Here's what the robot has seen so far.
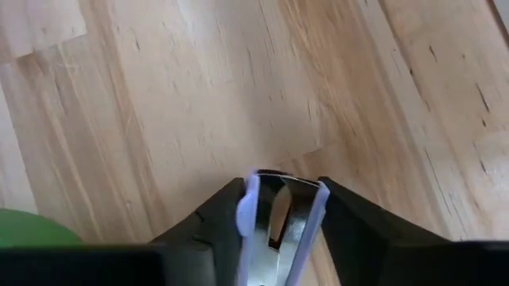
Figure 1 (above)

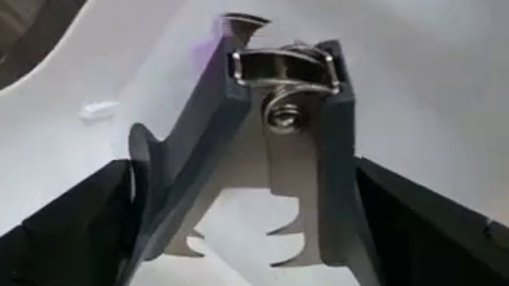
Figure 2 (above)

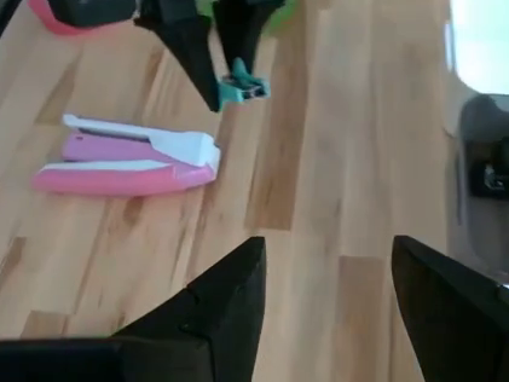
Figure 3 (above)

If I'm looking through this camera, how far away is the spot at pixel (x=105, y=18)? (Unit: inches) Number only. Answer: 8.5
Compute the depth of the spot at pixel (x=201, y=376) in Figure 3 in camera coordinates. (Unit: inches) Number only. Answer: 2.2
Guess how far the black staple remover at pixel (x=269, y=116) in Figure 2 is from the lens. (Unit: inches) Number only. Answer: 3.3
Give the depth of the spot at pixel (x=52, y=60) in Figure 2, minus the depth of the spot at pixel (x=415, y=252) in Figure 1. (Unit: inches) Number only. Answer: 3.3
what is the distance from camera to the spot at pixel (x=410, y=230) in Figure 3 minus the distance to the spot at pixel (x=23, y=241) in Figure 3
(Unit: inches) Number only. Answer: -2.7
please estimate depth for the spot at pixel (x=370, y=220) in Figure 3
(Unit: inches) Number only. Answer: 13.5
